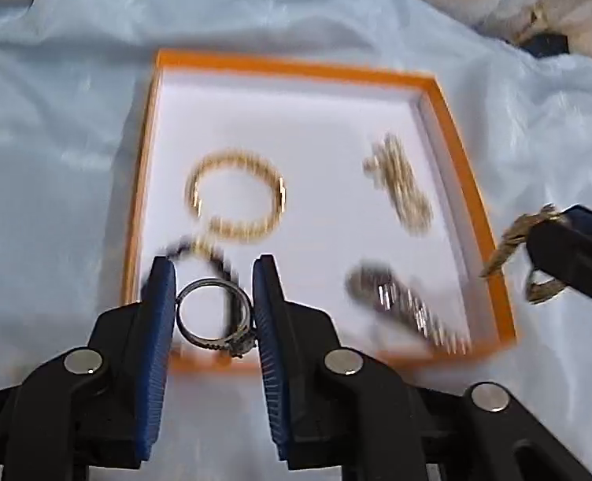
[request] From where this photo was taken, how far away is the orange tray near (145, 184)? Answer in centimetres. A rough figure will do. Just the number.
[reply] 26
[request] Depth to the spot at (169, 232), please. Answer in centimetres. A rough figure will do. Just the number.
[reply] 27
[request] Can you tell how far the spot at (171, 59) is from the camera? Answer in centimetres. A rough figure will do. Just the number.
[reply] 30
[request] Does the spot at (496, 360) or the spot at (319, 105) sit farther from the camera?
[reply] spot at (319, 105)
